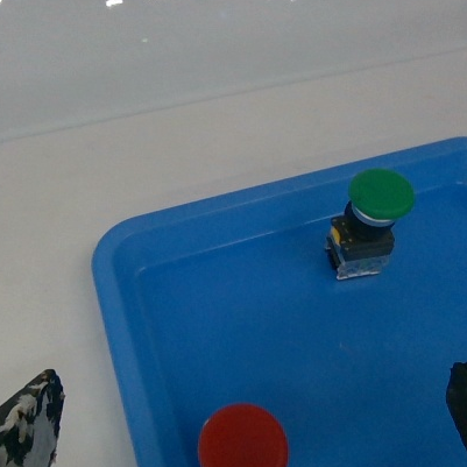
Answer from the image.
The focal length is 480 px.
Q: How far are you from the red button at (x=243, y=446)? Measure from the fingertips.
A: 0.109 m
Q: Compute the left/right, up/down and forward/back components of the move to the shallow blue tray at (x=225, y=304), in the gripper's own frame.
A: left by 0.004 m, down by 0.107 m and forward by 0.194 m
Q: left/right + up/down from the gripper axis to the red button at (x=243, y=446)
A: right by 0.002 m and down by 0.090 m
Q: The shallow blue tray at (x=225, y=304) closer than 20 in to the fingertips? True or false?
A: true
